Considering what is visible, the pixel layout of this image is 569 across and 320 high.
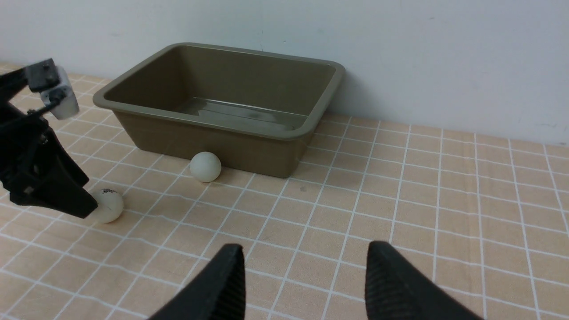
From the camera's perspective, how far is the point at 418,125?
2.167 feet

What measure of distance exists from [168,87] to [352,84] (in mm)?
302

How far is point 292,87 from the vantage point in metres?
0.657

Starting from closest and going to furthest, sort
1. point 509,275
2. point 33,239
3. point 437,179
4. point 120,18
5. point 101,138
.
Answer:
point 509,275 → point 33,239 → point 437,179 → point 101,138 → point 120,18

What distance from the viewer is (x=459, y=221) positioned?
0.481 meters

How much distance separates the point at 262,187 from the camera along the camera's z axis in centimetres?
53.1

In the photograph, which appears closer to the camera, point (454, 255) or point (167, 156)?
point (454, 255)

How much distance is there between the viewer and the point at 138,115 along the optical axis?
0.524 m

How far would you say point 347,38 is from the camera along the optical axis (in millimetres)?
612

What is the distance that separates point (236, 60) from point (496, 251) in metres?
0.466

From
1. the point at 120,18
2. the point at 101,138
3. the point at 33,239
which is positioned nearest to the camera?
the point at 33,239

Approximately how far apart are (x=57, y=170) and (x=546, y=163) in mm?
610

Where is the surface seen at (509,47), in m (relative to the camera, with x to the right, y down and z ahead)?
(0.294, -0.163, 0.551)

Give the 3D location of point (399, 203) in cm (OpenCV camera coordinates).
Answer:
(13.4, 4.5, 50.7)

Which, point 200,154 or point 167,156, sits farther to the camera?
point 167,156

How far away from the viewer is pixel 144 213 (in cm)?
49.2

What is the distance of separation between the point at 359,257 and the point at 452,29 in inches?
13.63

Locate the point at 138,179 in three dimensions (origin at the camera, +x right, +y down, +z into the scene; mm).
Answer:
(-208, 16, 544)

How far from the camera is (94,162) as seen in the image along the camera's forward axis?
574 mm

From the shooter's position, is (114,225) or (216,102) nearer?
(114,225)

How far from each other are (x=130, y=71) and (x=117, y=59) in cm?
20.6

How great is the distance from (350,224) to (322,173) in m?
0.103

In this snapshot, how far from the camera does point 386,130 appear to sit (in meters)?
0.645
